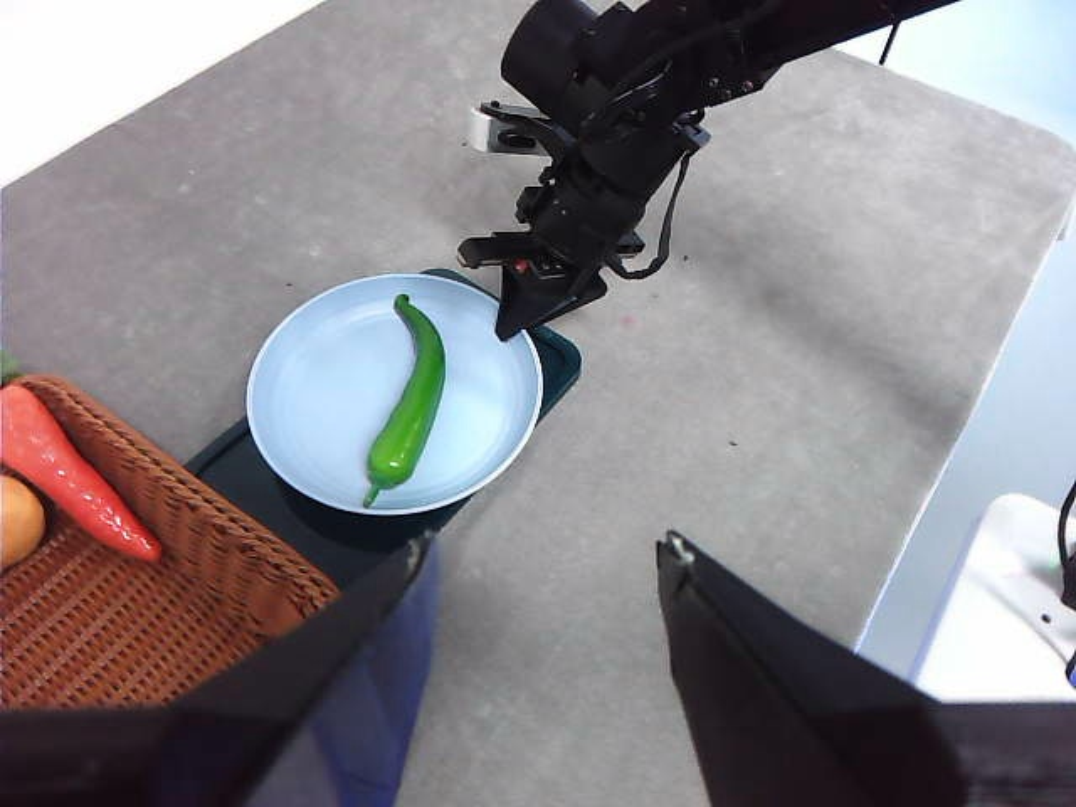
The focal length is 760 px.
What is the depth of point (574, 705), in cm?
43.9
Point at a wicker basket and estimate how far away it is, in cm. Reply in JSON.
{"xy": [103, 629], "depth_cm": 44.8}
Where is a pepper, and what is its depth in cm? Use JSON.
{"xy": [394, 454], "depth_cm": 50.2}
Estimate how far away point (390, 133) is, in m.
0.727
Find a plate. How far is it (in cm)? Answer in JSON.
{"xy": [330, 374], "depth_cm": 56.5}
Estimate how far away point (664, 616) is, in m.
0.124
